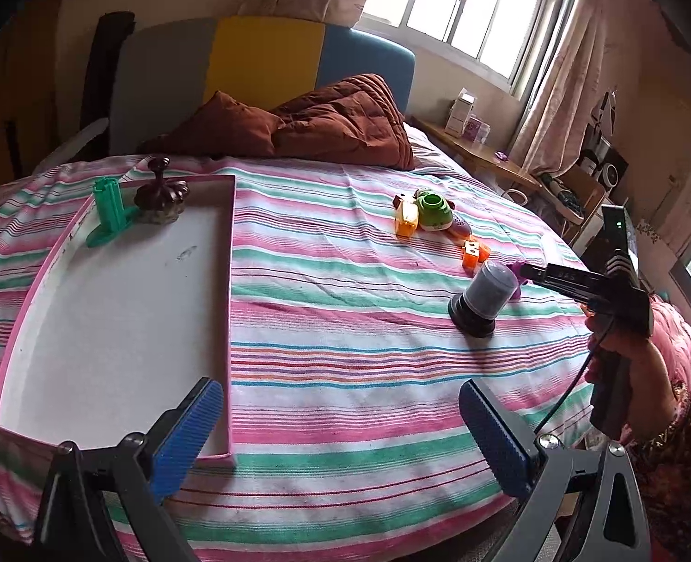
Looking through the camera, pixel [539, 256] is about 47.0 cm away.
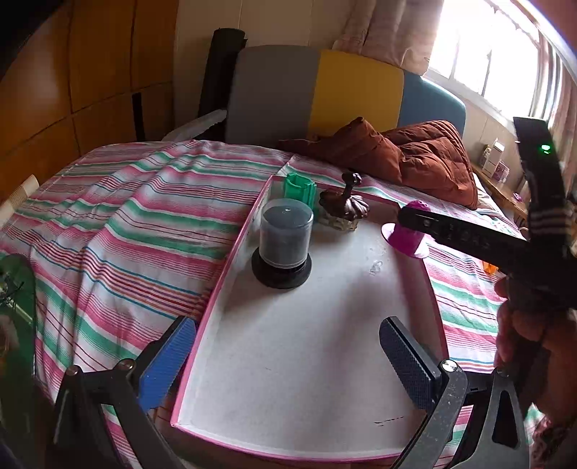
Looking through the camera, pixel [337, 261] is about 23.1 cm away.
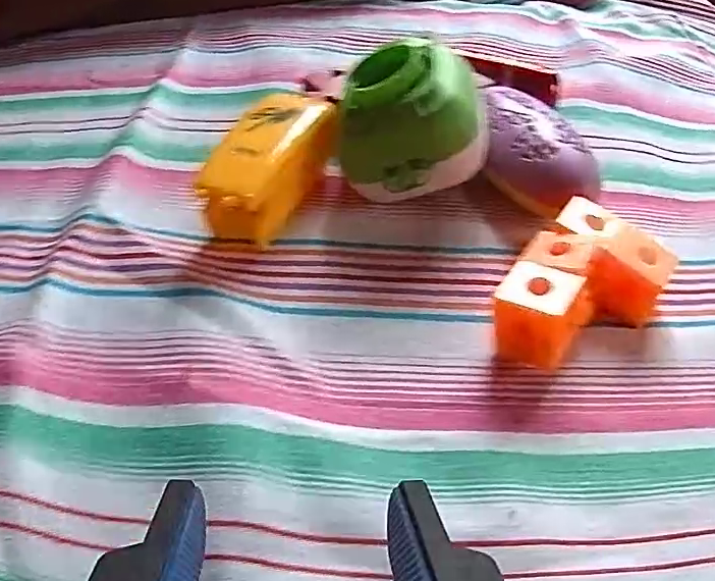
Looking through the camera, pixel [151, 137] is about 24.3 cm away.
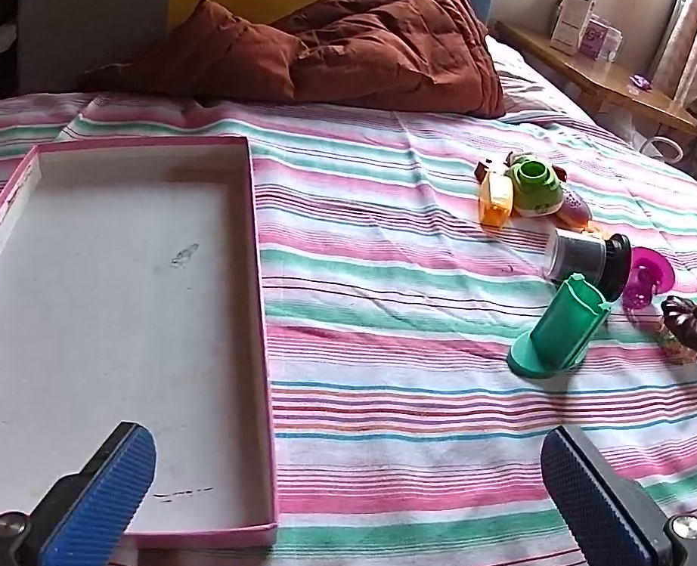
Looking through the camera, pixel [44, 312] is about 23.6 cm away.
